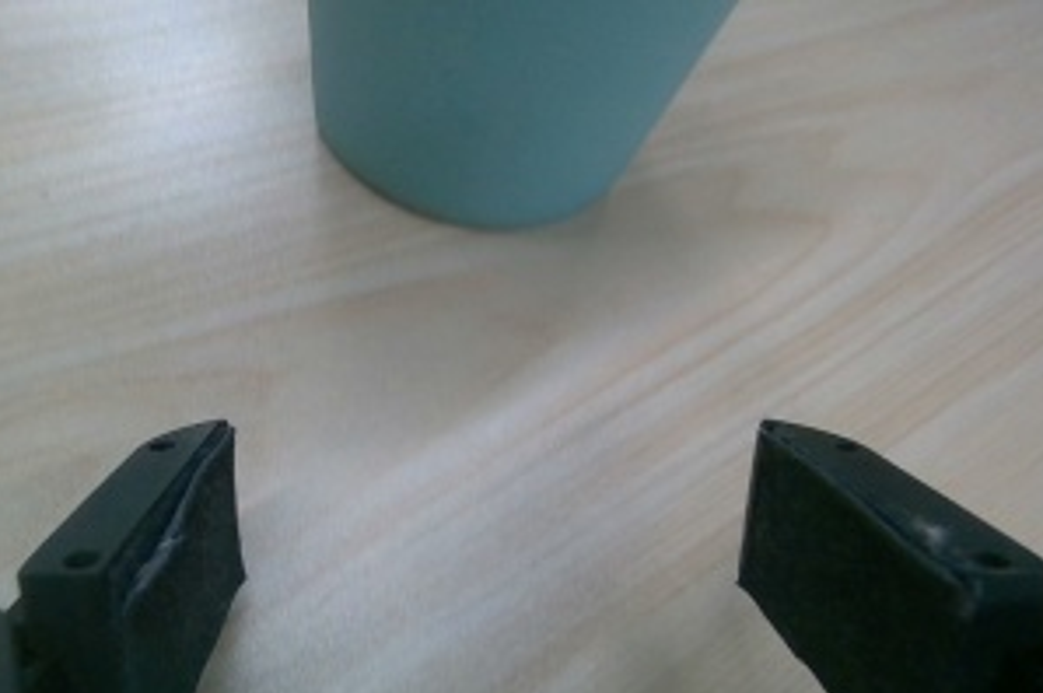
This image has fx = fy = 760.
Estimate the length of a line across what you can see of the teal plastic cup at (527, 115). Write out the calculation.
Physical size ≈ 6.6 cm
Opposite edges: (316, 115), (663, 115)
Size in pixels = 663 − 316 = 347 px
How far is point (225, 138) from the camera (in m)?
0.152
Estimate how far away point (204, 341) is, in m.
0.128
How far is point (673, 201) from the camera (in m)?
0.168
